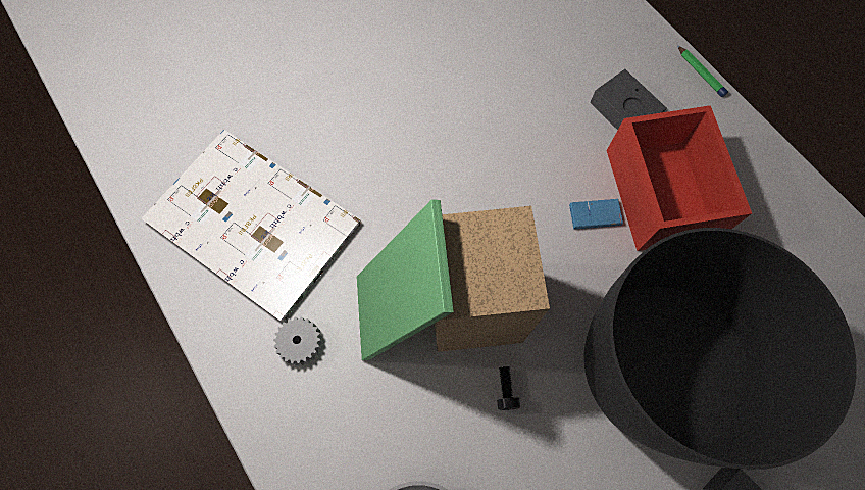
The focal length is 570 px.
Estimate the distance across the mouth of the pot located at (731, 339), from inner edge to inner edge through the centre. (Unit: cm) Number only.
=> 19
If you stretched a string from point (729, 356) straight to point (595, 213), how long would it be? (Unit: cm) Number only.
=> 20
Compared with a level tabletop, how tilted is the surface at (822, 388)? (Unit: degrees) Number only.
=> 88
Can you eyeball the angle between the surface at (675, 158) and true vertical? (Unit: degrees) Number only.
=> 90
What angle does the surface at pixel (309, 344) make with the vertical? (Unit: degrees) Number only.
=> 89
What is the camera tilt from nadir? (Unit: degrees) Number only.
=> 20
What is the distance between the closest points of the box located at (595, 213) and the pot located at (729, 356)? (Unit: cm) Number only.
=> 7
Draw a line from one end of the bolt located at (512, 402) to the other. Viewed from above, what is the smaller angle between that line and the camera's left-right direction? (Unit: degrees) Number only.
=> 85
